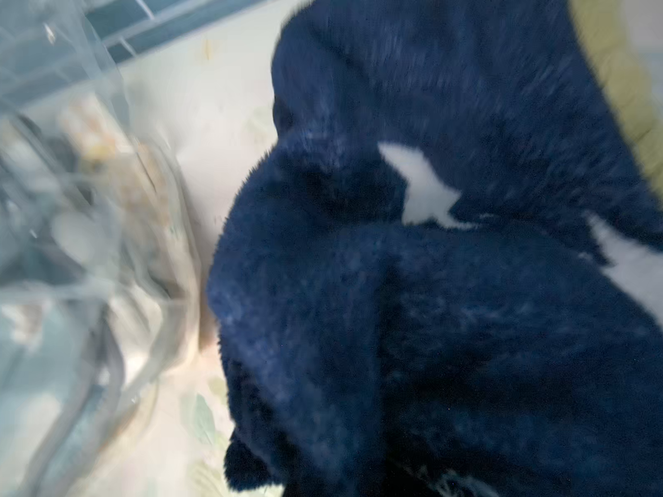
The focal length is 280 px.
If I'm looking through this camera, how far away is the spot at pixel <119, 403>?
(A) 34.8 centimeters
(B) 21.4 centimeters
B
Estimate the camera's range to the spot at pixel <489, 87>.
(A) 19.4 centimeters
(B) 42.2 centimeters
A
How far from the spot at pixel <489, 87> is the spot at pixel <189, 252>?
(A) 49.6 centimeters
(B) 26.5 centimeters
B
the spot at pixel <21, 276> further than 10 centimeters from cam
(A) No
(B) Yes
B
